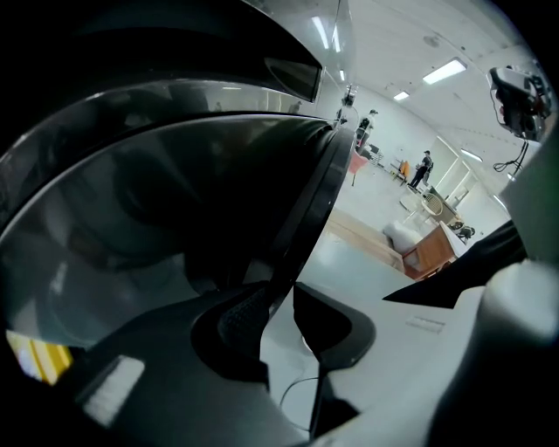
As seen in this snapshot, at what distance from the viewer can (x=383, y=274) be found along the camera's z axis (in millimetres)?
798

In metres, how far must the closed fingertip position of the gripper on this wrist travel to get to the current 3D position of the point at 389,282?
1.102

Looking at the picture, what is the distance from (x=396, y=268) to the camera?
99.1cm

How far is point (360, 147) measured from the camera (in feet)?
12.622

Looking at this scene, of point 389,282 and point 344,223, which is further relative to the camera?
point 344,223

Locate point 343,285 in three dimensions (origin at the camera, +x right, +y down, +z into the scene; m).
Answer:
(0.365, 0.385, 0.694)

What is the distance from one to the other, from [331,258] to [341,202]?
1.317 meters

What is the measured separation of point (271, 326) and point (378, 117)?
5.910m

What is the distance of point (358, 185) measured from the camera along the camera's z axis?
2481 mm

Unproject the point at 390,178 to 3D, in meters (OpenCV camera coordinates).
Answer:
(3.877, -1.495, 3.801)

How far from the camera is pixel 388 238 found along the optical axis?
1398mm

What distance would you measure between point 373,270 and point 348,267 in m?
0.228

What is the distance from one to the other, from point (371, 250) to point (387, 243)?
1.640 feet

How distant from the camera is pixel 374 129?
3559 mm

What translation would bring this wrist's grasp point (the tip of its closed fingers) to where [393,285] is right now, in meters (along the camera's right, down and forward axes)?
(0.818, 0.435, 0.635)

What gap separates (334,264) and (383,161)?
17.505 ft

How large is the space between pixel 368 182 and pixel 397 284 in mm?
2712

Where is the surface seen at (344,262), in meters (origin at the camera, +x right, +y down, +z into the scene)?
(0.412, 0.278, 0.800)

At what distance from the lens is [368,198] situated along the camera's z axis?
222.1 cm

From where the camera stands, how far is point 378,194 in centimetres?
251.8

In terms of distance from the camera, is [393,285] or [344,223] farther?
[344,223]

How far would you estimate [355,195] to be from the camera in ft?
7.021
